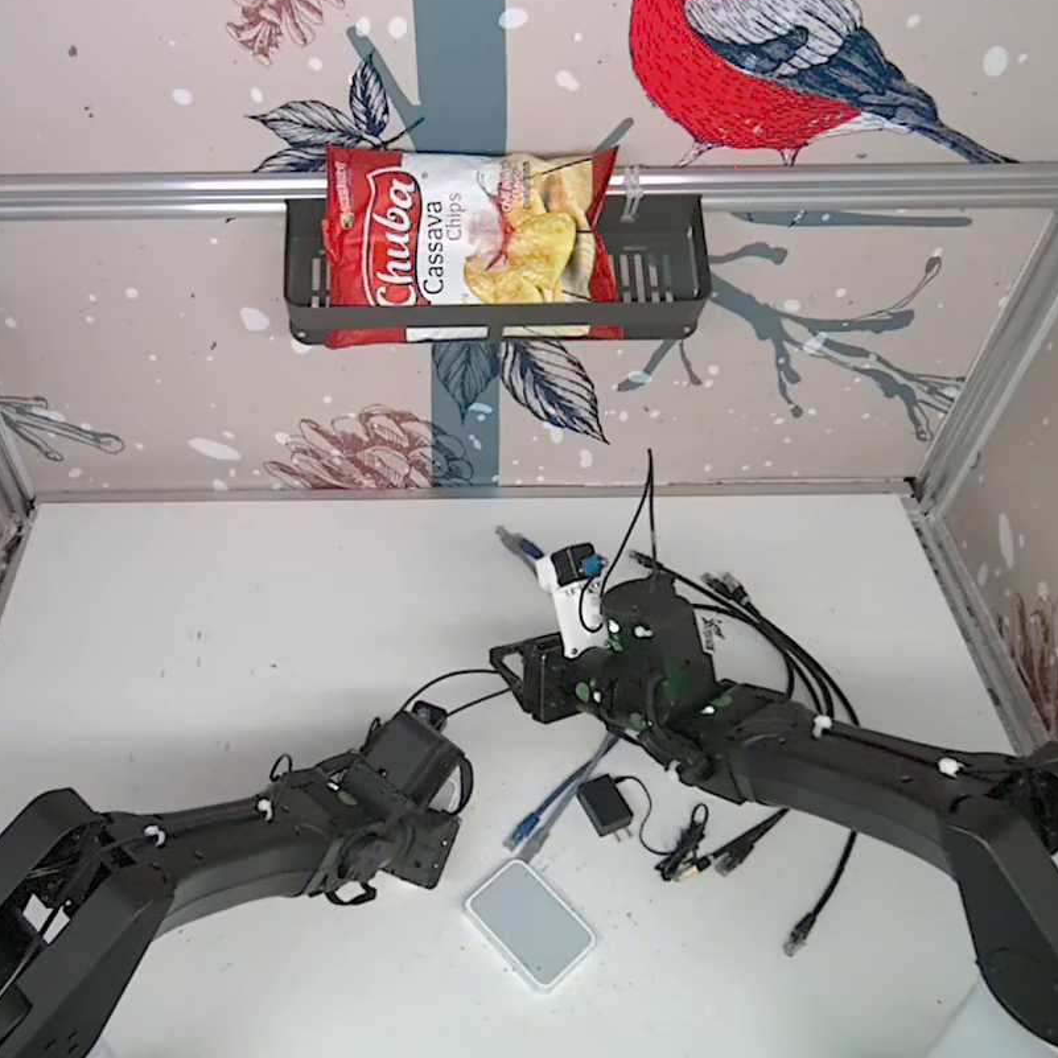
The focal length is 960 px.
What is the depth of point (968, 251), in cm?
104.1
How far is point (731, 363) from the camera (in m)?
1.167
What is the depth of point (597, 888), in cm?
90.3
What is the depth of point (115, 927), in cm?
45.6
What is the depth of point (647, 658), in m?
0.710
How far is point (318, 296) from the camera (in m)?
0.962
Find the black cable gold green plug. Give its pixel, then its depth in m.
(715, 583), 1.142 m
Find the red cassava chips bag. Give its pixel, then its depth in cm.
(402, 225), 90.7 cm
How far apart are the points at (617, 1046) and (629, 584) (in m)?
0.409
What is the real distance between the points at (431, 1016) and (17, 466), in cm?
86.0
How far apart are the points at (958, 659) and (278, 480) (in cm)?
85.2
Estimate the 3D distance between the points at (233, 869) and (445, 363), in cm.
75.6
